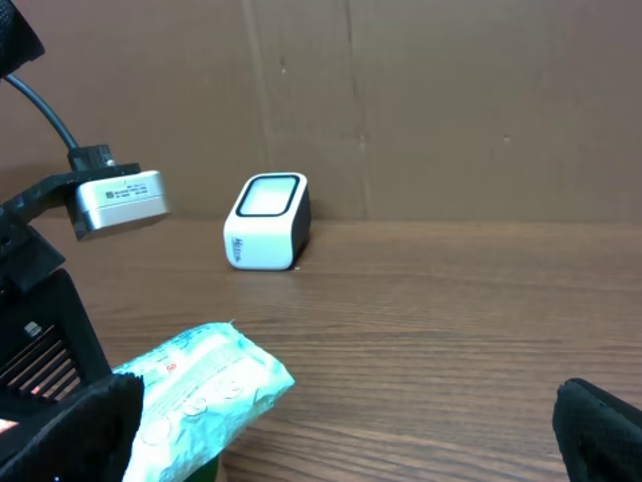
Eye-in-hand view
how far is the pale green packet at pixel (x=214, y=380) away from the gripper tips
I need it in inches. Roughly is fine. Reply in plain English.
Measured at the fingertips, my distance to the pale green packet at pixel (x=214, y=380) is 6 inches.
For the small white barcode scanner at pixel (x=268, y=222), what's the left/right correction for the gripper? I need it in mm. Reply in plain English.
The arm's lateral step to align the jaws with the small white barcode scanner at pixel (x=268, y=222) is 100 millimetres left.
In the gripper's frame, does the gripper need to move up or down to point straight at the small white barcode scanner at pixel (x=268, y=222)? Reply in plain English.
To aim directly at the small white barcode scanner at pixel (x=268, y=222), the end effector must shift, in its own frame, down.
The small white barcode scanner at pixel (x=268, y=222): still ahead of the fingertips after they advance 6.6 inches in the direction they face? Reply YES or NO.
YES
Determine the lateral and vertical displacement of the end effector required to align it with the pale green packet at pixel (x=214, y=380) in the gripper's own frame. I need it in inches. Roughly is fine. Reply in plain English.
To center the pale green packet at pixel (x=214, y=380) on the tool axis, the gripper moves 3 inches left and 3 inches down.
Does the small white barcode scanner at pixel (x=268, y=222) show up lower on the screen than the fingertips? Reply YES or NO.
NO.
